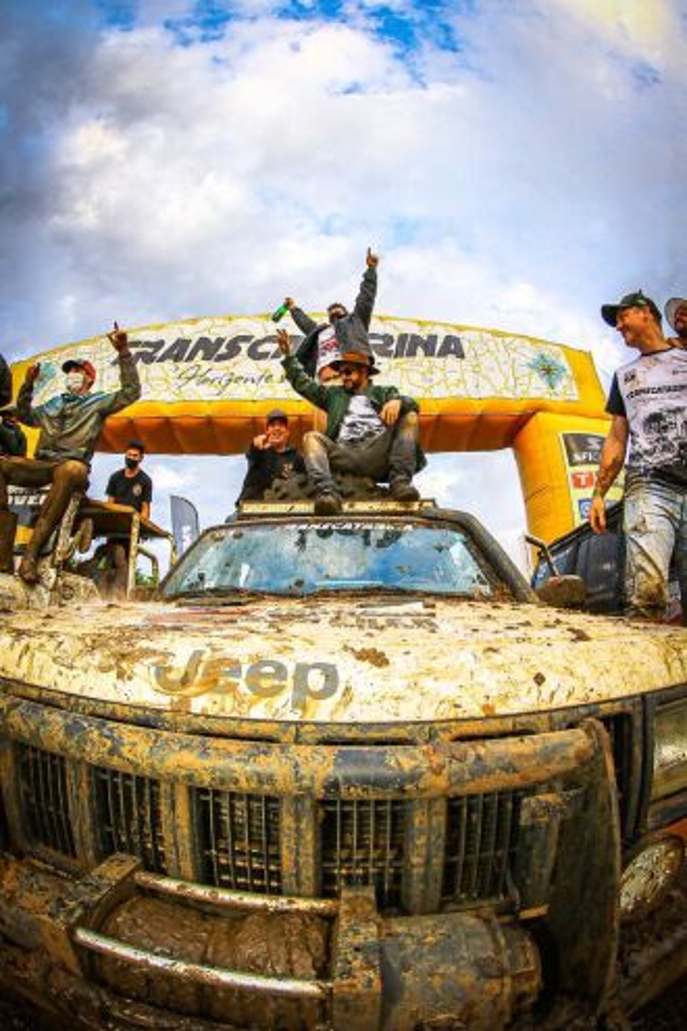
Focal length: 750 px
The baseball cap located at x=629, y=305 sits twelve feet from the camera.
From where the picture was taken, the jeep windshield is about ten feet away.
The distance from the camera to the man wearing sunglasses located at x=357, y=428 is fifteen feet.
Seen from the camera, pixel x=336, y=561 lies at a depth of ten feet.
